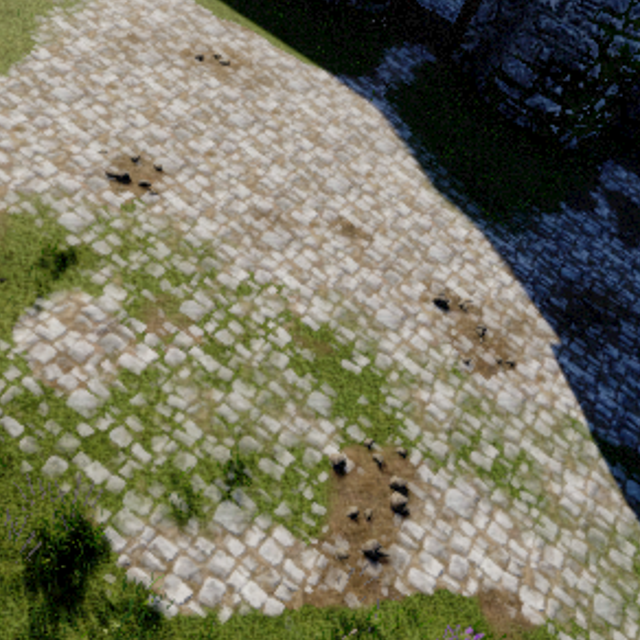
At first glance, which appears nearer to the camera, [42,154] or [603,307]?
[42,154]

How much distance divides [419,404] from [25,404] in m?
6.70

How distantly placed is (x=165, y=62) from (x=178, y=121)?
2.31 metres

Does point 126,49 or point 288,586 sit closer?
point 288,586

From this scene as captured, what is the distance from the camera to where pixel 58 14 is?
1678cm

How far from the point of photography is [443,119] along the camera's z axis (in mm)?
20968

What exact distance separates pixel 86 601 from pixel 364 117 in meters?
14.3

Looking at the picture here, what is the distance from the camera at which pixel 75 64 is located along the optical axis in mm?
15703

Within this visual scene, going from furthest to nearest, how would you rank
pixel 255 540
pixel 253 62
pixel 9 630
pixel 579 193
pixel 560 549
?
pixel 579 193 > pixel 253 62 > pixel 560 549 > pixel 255 540 > pixel 9 630

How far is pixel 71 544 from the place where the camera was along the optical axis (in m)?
8.86

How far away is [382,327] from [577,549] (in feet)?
16.8

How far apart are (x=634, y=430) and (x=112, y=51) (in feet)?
46.4

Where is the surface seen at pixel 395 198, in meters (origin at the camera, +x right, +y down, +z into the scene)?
(1.67, -2.76, 16.74)

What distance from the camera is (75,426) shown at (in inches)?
389

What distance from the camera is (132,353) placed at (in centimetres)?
1110

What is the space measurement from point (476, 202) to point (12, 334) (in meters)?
12.2

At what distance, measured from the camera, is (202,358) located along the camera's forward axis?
11581 millimetres

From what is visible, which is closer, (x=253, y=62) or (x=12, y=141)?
(x=12, y=141)

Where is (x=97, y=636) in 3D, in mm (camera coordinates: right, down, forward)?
(-2752, 3902, 8160)

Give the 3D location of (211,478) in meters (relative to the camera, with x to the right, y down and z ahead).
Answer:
(-1.64, 2.38, 10.14)

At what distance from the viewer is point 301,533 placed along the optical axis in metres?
10.1

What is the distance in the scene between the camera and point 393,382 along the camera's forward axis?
12.8 m

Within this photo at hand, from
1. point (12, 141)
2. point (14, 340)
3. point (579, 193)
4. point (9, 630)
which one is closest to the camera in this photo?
point (9, 630)
